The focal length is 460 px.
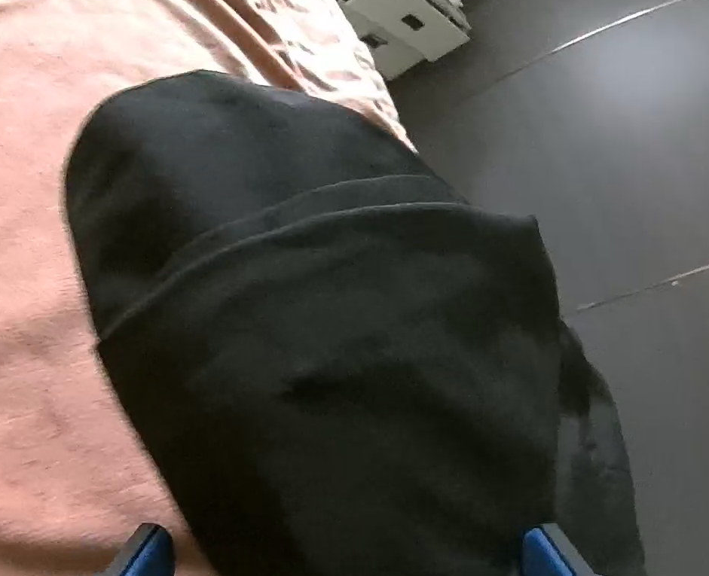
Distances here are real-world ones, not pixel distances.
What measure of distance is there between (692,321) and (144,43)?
108.1cm

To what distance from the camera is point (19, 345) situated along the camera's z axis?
0.141 meters

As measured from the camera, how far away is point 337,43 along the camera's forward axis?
0.425 metres

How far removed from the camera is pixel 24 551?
0.109 meters

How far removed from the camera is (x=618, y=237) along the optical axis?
965 millimetres

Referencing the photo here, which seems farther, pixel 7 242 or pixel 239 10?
pixel 239 10

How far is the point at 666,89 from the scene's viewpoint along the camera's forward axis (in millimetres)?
876

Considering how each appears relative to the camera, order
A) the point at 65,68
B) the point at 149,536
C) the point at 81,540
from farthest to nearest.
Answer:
1. the point at 65,68
2. the point at 81,540
3. the point at 149,536

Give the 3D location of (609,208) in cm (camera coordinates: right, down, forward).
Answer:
(60.2, -21.9, 98.2)

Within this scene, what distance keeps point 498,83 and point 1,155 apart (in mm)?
1271

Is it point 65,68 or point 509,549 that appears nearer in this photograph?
point 509,549

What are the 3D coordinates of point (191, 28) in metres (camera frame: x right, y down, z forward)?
(-0.113, -0.197, 0.285)

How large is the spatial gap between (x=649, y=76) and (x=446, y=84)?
588 mm

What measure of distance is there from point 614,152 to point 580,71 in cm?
25.1

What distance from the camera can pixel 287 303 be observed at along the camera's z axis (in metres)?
0.108

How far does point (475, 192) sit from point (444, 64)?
43.8cm

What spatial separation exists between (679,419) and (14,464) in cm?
114.2

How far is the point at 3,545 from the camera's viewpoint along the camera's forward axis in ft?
0.344

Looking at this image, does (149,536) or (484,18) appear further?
(484,18)

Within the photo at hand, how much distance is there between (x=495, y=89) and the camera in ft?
3.880

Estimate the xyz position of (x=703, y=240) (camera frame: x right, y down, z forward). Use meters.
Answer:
(0.777, -0.158, 0.827)

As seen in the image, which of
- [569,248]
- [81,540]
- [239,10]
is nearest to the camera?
[81,540]

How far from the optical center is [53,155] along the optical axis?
0.592 feet
